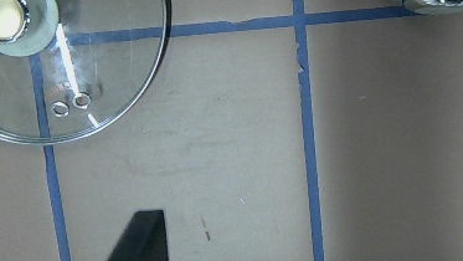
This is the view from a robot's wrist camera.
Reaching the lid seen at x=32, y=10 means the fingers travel 0.231 meters to the left, 0.033 meters up and 0.313 meters forward.
